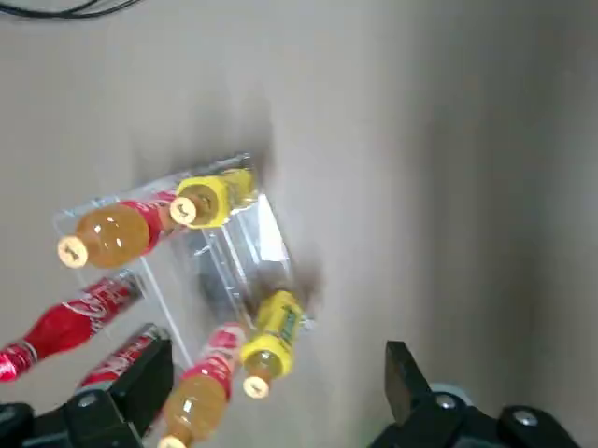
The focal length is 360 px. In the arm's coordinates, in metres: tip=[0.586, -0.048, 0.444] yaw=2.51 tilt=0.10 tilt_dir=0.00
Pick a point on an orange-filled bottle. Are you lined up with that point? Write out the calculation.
Orange-filled bottle: at (115, 233)
Where the gripper would land: (321, 210)
Gap right in the image ≈ -0.193 m
Gap up in the image ≈ 0.010 m (measured in the arm's xy plane; from this camera angle, the point appears below the landing spot)
Image right, in the arm's axes = (cos(yaw), sin(yaw)) = (cos(2.51), sin(2.51)) = (-0.807, 0.590)
Image up, in the arm's axes = (-sin(yaw), cos(yaw)) = (-0.590, -0.807)
Move = gap right × image right + gap up × image up = -0.193 × (-0.807, 0.590) + 0.010 × (-0.590, -0.807) = (0.150, -0.122) m
Goal = tip + move = (0.586, -0.048) + (0.150, -0.122) = (0.736, -0.170) m
Distance to move = √(0.150² + (-0.122)²) = 0.193 m
Lined up (within 0.02 m)? 0.193 ≥ 0.02, so no
